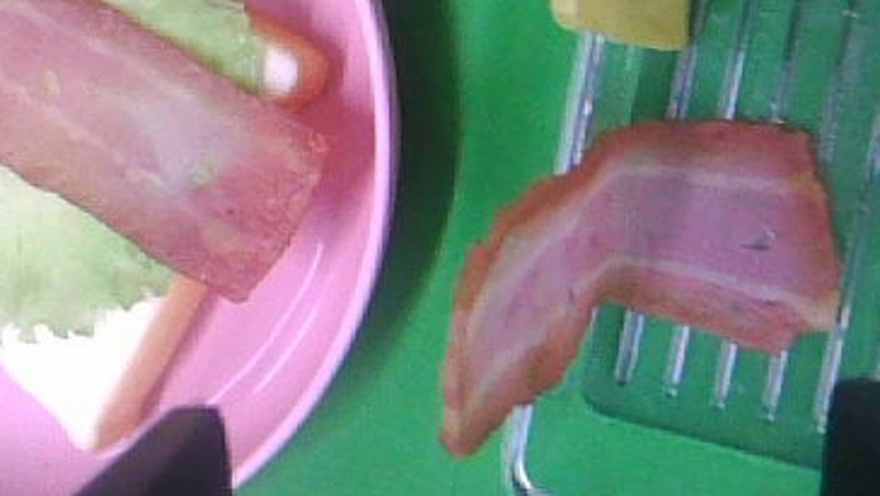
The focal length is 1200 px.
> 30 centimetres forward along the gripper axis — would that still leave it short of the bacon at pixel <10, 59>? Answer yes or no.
no
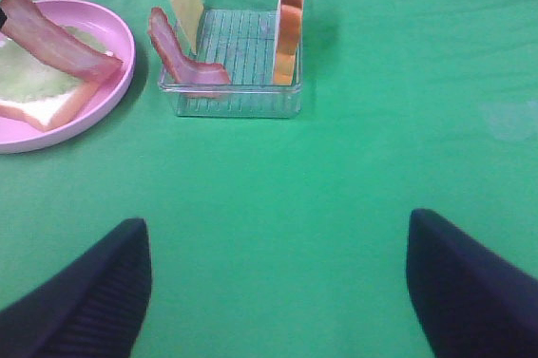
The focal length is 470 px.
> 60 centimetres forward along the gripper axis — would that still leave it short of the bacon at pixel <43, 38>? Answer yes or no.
no
